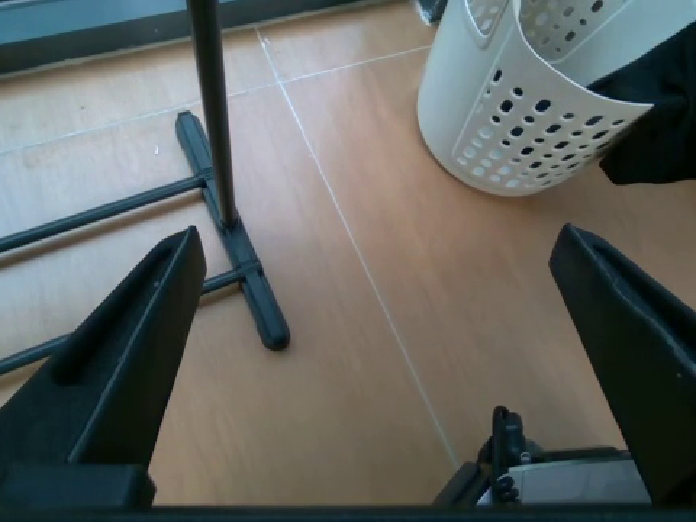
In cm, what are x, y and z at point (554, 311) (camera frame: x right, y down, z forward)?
(35.9, 8.7, 82.0)

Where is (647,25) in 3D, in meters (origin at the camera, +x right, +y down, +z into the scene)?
(0.494, -0.389, 0.774)

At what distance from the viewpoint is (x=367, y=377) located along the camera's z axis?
29.03 inches

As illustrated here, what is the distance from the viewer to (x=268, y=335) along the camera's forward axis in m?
0.718

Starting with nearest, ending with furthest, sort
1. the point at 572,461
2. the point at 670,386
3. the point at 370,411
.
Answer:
the point at 670,386
the point at 572,461
the point at 370,411

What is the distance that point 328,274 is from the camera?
31.29 inches

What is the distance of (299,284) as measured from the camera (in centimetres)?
78.2

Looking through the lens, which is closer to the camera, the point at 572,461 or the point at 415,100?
the point at 572,461

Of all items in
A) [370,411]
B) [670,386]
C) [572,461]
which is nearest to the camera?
[670,386]

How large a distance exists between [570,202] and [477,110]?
35.3cm

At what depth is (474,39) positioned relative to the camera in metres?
0.611

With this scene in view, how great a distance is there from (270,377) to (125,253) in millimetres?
299

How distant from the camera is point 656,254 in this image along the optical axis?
35.37 inches

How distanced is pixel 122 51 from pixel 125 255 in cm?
38.5

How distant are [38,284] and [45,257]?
0.140 feet

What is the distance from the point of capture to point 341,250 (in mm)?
815

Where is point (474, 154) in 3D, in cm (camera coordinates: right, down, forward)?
(20.4, -17.2, 76.1)

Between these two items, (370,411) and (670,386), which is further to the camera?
(370,411)

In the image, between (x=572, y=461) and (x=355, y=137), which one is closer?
(x=572, y=461)

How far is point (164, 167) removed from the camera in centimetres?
79.8

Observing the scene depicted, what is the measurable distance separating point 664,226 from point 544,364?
0.407 m

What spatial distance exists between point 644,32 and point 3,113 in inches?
42.28

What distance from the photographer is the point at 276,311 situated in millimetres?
730
